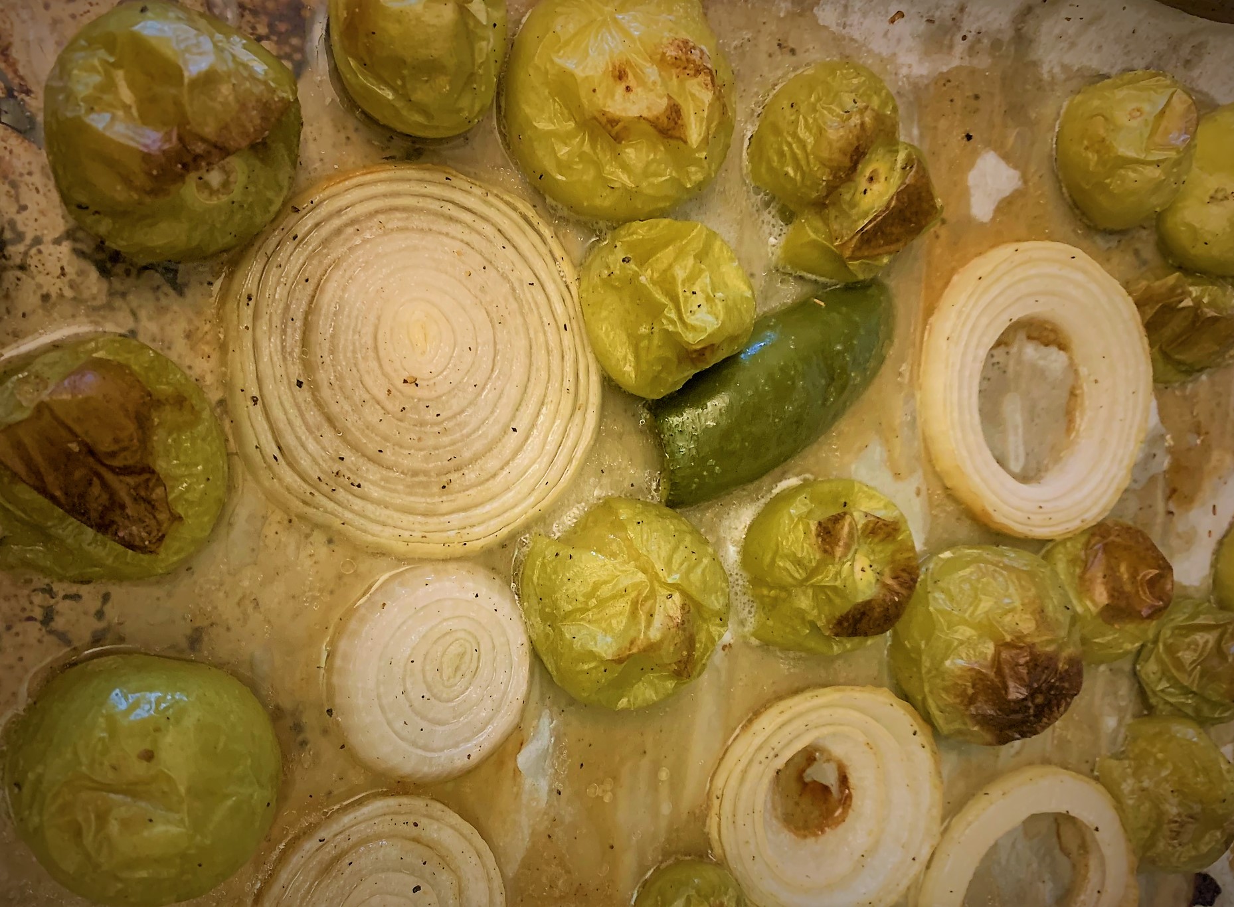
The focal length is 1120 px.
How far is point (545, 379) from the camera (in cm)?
24.0
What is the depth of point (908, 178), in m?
0.246
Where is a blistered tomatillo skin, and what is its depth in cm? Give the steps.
Pixel: (625, 603)
Opposite edges: (553, 675), (699, 532)
Span in pixels = sqrt((699 - 553)**2 + (675 - 532)**2) = 204 px
Real span ~ 4.3 cm
Distance = focal length * real span / span in pixels = 1120 * 4.3 / 204 = 23.6 cm
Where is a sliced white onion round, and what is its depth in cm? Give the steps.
Pixel: (408, 360)
Opposite edges: (327, 182), (494, 542)
Span in pixels = sqrt((494 - 327)**2 + (542 - 182)**2) = 397 px
Real span ~ 8.0 cm
Distance = focal length * real span / span in pixels = 1120 * 8.0 / 397 = 22.6 cm
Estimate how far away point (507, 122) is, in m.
0.237
